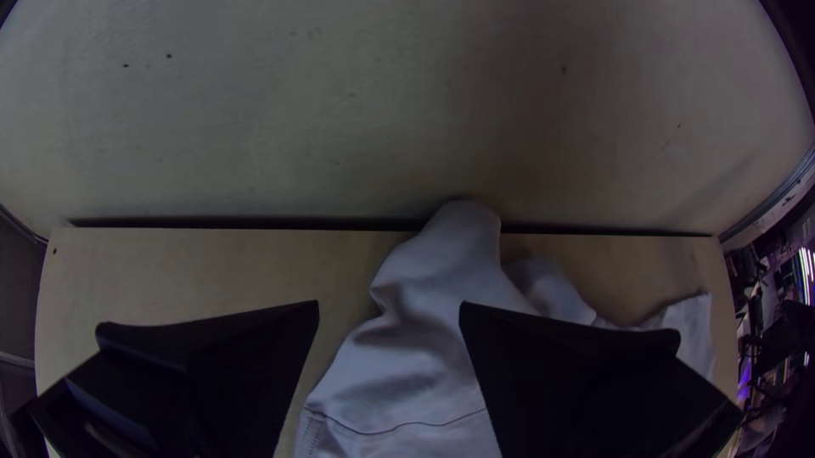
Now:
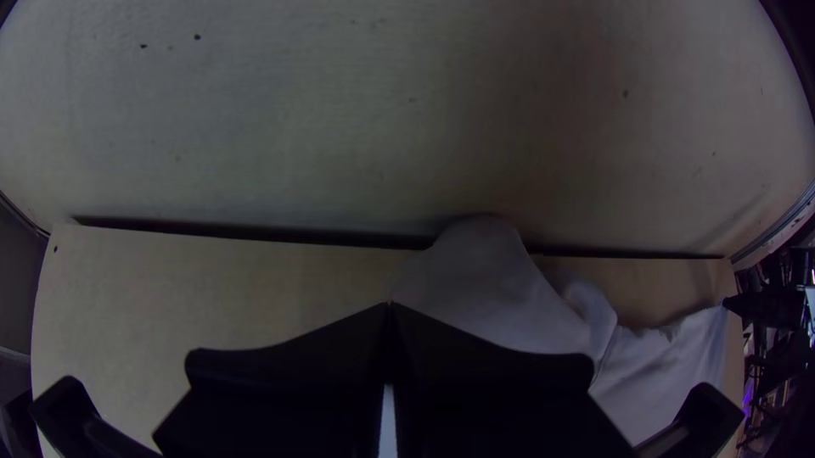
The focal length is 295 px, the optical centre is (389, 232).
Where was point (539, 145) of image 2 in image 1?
[486, 126]
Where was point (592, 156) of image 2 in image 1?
[545, 134]
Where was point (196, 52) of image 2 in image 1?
[170, 68]
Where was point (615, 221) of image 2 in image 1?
[584, 199]
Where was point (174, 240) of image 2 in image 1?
[162, 234]
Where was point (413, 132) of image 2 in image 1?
[362, 123]
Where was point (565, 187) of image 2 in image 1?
[522, 165]
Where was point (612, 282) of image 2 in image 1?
[587, 260]
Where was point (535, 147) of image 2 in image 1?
[482, 128]
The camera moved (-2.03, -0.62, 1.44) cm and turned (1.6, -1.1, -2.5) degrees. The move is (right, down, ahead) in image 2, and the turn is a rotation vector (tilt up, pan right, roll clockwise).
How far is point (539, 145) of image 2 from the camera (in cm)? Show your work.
Same point in image 1: (486, 126)
Lens distortion: too large to triangulate
Depth ≈ 13.7 cm
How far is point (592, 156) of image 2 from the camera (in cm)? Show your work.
Same point in image 1: (545, 134)
Lens distortion: too large to triangulate
Depth ≈ 14.0 cm
